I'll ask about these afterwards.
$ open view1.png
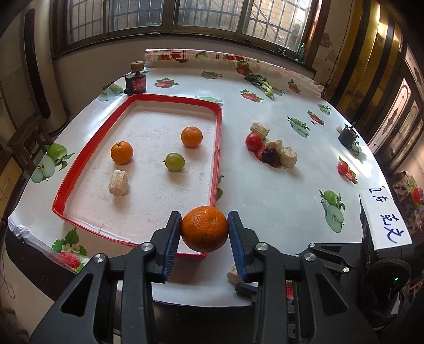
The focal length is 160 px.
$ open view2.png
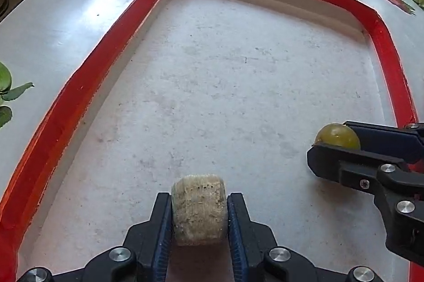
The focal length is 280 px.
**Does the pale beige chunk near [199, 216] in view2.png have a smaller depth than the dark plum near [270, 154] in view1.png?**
yes

